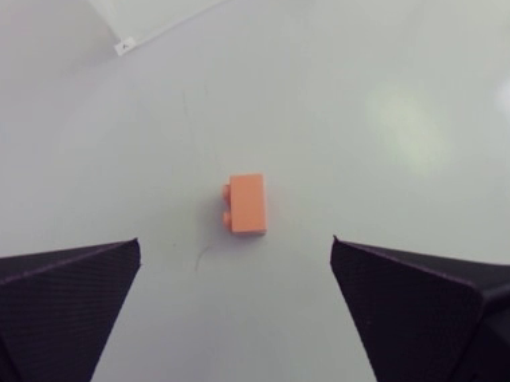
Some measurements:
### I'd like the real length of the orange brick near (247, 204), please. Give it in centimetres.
3 cm or so.

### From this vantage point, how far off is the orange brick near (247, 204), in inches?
The camera is 6 in from the orange brick near (247, 204).

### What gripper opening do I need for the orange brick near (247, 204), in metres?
0.02 m or so.

